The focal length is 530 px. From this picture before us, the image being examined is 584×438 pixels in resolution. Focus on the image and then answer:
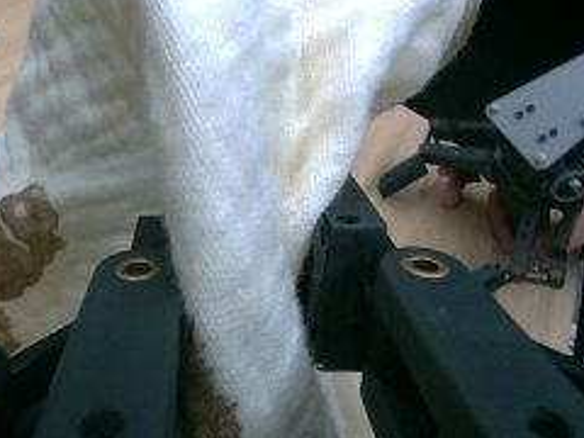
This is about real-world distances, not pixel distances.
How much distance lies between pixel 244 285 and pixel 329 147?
29mm

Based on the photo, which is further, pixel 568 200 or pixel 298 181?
pixel 568 200

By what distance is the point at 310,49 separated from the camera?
0.288ft

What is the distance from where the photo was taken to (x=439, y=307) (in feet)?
0.235

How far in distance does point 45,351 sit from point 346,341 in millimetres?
48

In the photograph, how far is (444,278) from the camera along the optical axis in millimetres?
78

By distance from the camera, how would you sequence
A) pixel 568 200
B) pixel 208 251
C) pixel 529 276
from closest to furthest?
pixel 208 251, pixel 568 200, pixel 529 276

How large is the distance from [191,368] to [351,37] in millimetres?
59

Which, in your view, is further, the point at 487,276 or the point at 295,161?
the point at 487,276

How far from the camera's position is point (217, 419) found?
0.244 ft

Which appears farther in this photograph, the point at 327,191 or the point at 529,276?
the point at 529,276

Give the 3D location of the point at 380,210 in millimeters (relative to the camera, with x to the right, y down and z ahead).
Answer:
(68, -7, 436)

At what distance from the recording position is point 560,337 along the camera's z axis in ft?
1.375

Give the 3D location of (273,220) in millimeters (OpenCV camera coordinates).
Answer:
(-3, 0, 80)

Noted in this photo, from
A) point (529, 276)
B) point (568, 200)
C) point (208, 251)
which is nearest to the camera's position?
point (208, 251)

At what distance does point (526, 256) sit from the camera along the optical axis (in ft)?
1.237

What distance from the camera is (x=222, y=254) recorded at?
0.239 ft

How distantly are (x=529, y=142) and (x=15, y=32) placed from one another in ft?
1.317

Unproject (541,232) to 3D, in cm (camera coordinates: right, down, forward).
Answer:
(16.6, 0.8, 38.8)

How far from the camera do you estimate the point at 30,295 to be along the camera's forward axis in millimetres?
128

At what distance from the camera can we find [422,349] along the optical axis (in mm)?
67
